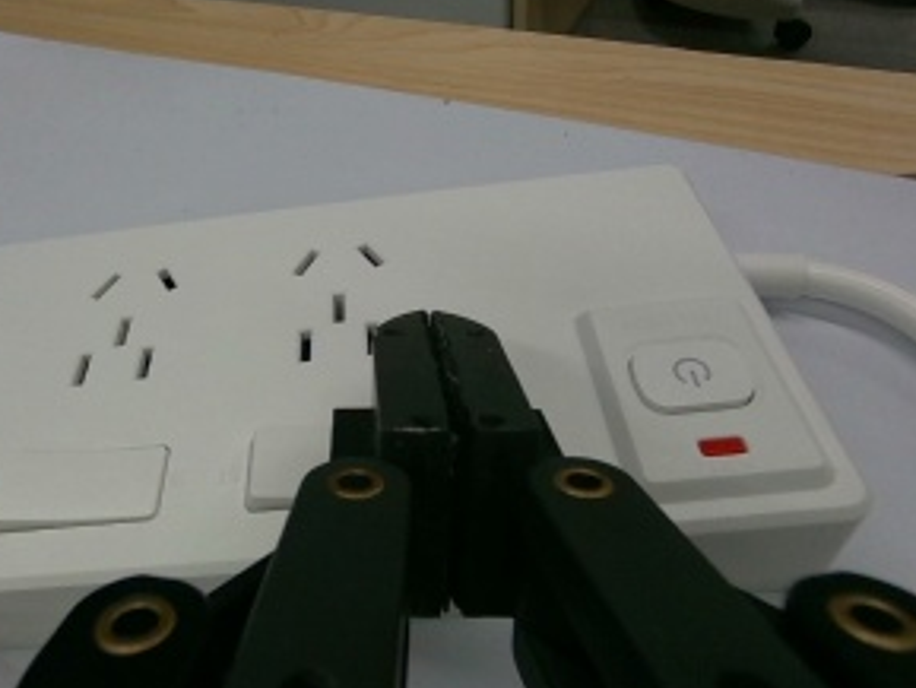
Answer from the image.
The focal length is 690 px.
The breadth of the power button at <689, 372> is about 0.7 inches.
